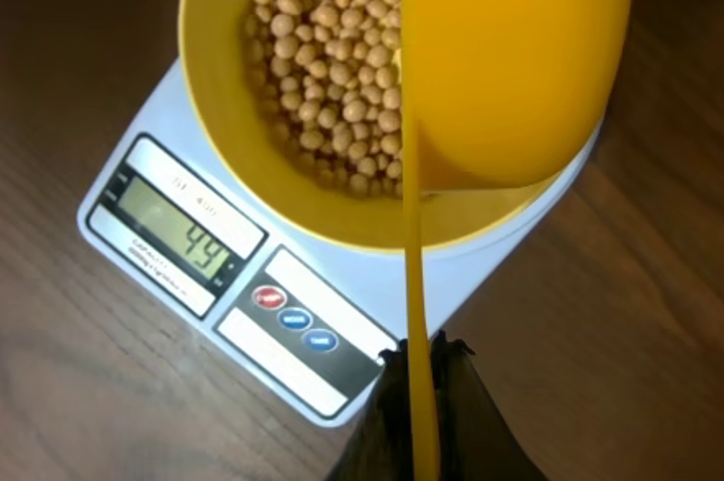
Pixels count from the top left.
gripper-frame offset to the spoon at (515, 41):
right 1.8 cm, up 5.8 cm and forward 2.6 cm
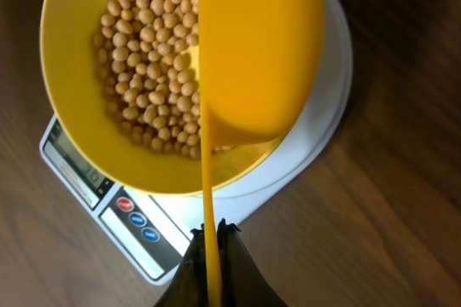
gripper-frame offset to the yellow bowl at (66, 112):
left 6.6 cm, up 3.5 cm and forward 5.3 cm
